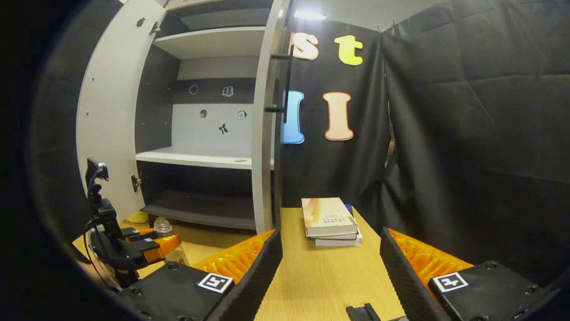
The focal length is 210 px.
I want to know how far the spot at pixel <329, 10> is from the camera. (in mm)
1114 millimeters
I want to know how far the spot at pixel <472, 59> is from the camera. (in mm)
426 millimeters
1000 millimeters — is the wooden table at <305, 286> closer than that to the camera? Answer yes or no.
Yes
